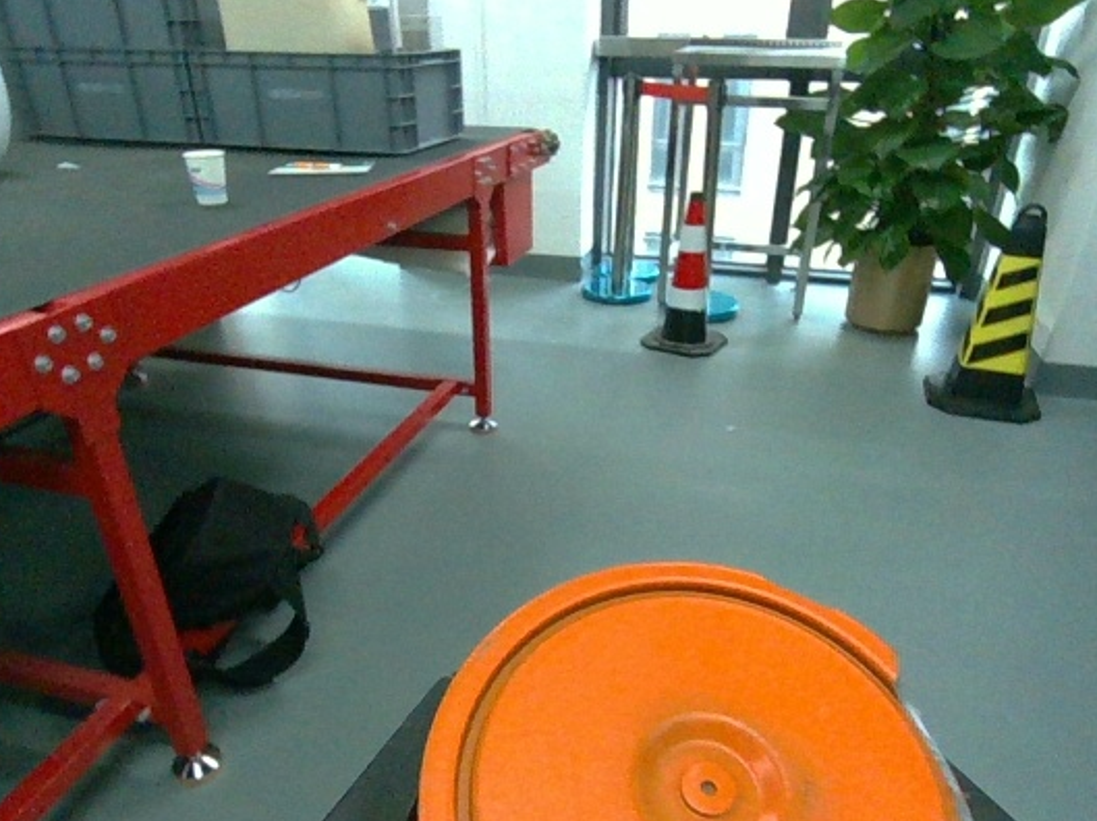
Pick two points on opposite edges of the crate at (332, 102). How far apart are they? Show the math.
Actual size ≈ 69.9 cm
Edge pixels: (195, 102), (461, 102)
Size in the image = 461 - 195 = 266 px
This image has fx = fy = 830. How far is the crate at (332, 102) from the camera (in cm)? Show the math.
Distance from the camera = focal length × actual size / size in the image = 830 × 69.9 / 266 = 218.1 cm
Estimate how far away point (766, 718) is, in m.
0.068
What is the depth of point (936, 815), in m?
0.062
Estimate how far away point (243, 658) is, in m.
1.662
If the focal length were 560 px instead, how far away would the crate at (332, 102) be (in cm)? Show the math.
Distance from the camera = focal length × actual size / size in the image = 560 × 69.9 / 266 = 147.2 cm
